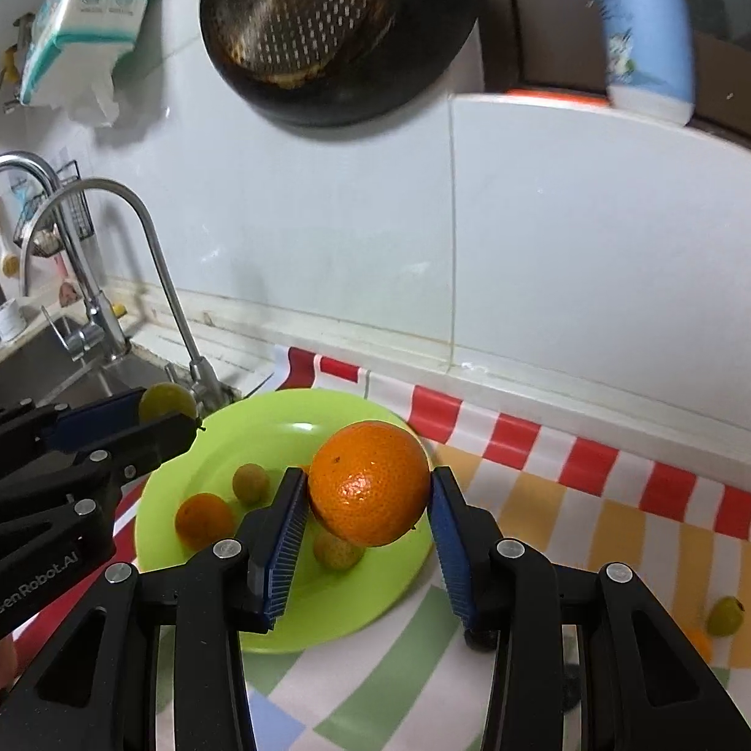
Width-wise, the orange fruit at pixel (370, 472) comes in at 37 millimeters.
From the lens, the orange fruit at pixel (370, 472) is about 104 millimeters away.
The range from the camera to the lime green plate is 309 millimeters.
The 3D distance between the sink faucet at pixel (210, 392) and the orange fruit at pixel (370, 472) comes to 301 millimeters.
